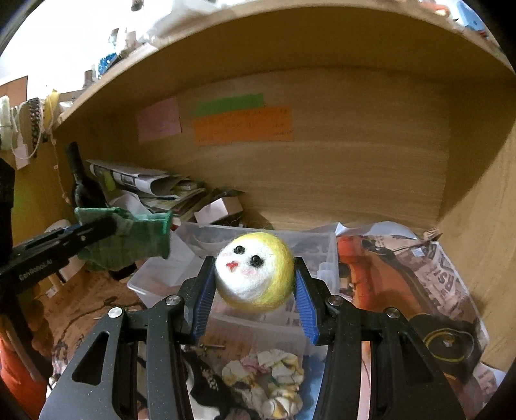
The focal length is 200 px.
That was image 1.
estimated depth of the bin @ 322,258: 11.9 inches
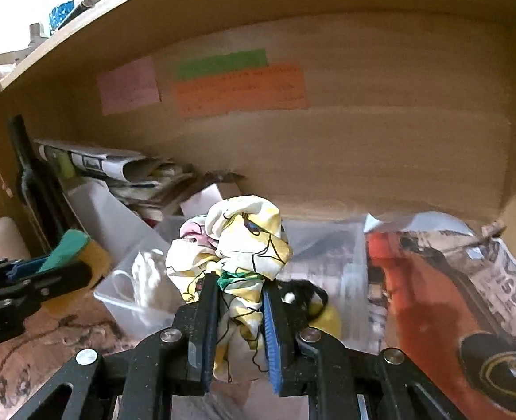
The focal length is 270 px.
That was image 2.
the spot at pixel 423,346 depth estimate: 8.4 inches
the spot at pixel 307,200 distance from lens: 16.4 inches
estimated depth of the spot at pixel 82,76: 16.6 inches
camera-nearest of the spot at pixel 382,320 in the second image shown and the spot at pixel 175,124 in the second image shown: the spot at pixel 382,320 in the second image shown
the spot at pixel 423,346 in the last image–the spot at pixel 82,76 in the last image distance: 27.3 inches
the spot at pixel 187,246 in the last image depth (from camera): 5.2 inches
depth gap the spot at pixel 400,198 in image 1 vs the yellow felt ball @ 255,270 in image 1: 8.0 inches
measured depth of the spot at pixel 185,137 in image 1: 15.4 inches
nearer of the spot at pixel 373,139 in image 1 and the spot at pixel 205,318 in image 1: the spot at pixel 205,318 in image 1
